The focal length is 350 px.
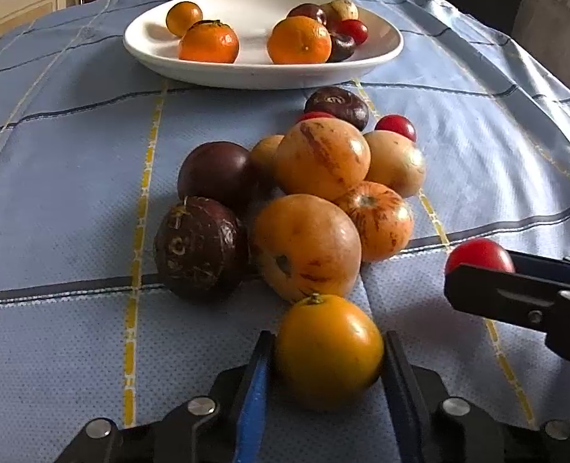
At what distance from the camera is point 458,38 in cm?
37.4

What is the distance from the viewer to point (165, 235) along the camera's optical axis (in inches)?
5.29

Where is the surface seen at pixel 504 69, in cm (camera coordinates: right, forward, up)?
(28.5, 36.2, 22.6)

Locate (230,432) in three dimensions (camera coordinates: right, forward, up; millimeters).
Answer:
(-14, 70, -46)

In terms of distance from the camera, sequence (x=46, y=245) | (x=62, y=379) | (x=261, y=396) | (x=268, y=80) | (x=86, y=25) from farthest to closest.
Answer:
(x=86, y=25) → (x=268, y=80) → (x=46, y=245) → (x=62, y=379) → (x=261, y=396)

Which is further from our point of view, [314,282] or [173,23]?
[173,23]

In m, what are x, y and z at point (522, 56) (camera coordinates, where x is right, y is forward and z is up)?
(0.336, 0.375, 0.268)

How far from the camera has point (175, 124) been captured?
218 millimetres

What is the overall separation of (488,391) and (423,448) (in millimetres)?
81

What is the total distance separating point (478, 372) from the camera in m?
0.123

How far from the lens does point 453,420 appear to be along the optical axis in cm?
6.4

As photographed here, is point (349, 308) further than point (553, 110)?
No

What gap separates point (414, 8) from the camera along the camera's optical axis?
469 mm

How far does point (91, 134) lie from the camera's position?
8.34 inches

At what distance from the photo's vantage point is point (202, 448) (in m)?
0.065

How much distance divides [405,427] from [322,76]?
0.704ft

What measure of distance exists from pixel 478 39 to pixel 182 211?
53.5 centimetres

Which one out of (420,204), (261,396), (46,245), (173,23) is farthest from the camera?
(173,23)

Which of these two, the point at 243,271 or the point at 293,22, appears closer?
the point at 243,271

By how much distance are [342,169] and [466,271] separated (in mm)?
62

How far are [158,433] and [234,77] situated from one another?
0.672 ft

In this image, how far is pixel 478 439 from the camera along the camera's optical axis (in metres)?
0.056

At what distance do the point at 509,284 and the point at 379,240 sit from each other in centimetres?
5.6
